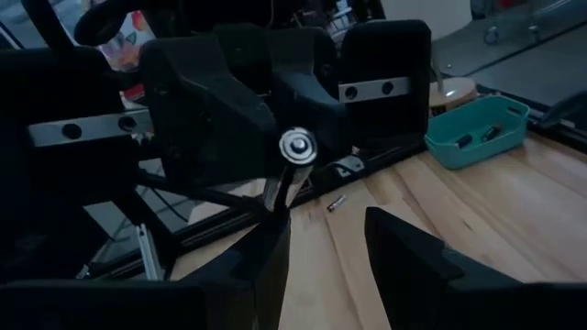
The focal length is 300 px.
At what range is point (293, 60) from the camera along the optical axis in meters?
0.116

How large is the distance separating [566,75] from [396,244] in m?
2.759

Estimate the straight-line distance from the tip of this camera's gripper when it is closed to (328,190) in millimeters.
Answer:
500

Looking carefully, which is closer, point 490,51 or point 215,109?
point 215,109

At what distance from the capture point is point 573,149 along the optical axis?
0.439 metres

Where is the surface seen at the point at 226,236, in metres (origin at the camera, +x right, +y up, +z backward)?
(-0.146, -0.147, -0.623)

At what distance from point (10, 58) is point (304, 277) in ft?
1.367

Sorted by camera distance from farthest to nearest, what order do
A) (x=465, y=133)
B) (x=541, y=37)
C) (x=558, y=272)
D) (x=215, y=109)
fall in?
(x=541, y=37) > (x=465, y=133) > (x=558, y=272) > (x=215, y=109)

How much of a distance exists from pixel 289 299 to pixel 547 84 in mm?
2499

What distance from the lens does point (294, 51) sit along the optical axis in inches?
4.62

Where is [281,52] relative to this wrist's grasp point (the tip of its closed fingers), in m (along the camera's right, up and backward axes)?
(-0.016, 0.063, -0.007)

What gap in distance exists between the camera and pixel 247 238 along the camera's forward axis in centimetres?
7.9

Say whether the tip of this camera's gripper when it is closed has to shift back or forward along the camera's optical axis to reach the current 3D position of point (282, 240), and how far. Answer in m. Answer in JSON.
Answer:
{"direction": "back", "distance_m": 0.025}

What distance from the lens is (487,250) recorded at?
0.368 meters

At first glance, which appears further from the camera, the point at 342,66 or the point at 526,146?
the point at 526,146

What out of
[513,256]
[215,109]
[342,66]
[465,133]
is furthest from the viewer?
[465,133]

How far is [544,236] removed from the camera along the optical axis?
35.3 centimetres

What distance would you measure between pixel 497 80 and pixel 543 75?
0.948 ft

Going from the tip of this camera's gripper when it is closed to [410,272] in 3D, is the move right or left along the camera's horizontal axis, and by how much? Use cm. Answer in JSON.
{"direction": "right", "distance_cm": 1.7}

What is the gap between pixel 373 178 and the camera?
58.3 centimetres

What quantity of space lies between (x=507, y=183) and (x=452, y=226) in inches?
4.44

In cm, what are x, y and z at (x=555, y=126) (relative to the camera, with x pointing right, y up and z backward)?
(41.1, 6.4, -46.8)

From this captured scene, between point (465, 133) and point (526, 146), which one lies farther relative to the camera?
point (465, 133)

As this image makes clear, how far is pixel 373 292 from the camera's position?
384 mm

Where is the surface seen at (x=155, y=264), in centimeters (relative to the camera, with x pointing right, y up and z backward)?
(-26.9, -18.7, -56.8)

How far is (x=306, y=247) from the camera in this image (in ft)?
1.651

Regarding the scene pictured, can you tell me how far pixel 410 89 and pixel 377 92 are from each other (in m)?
0.019
